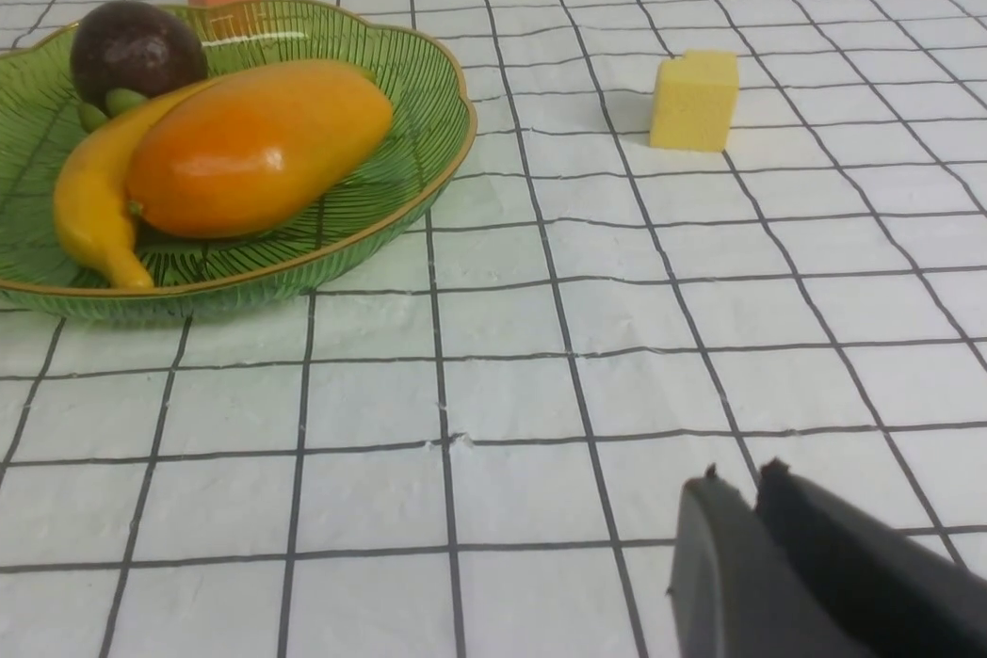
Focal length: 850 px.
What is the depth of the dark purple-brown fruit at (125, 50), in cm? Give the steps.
Actual size ~ 5.9 cm
Edge pixels: (69, 68), (192, 31)
Apparent size = sqrt((192 - 69)**2 + (68 - 31)**2) = 128 px
Distance = focal length * actual size / apparent size = 850 * 5.9 / 128 = 39.2 cm
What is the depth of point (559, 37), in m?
0.512
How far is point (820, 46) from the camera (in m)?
0.491
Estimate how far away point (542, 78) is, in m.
0.473
